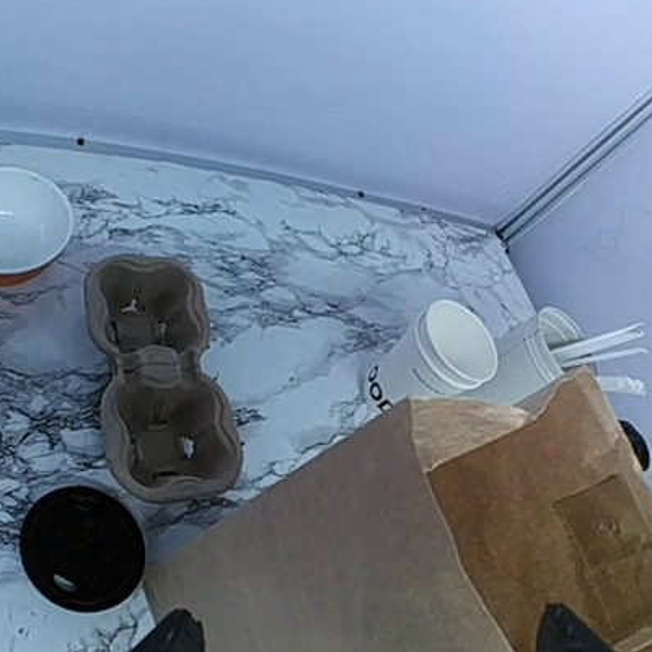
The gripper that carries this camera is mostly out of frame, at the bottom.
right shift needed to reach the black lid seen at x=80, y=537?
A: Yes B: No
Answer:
B
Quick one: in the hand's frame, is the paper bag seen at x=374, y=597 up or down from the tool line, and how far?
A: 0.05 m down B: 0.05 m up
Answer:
A
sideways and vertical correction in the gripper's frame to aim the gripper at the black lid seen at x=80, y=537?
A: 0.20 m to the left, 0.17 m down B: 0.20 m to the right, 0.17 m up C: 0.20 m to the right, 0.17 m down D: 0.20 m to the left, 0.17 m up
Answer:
A
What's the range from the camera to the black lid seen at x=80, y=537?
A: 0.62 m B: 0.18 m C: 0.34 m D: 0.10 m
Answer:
C
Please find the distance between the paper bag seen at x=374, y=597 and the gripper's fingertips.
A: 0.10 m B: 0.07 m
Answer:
B
